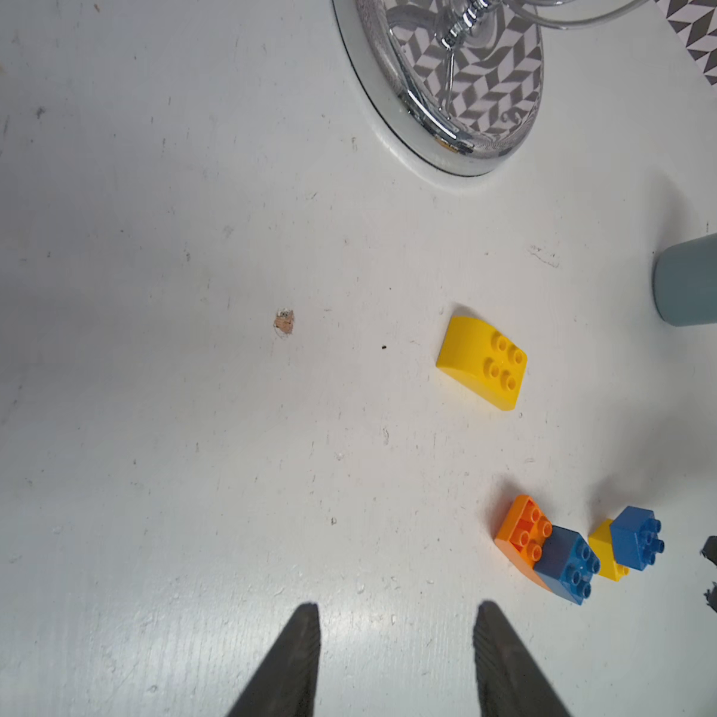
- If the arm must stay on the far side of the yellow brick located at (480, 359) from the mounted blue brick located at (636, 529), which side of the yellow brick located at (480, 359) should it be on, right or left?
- left
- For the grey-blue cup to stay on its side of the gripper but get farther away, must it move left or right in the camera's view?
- right
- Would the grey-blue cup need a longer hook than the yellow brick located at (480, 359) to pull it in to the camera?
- yes
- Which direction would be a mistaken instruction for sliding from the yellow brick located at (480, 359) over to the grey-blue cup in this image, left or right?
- left
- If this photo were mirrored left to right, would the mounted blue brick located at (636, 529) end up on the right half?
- no
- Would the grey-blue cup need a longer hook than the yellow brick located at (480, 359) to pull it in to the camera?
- yes
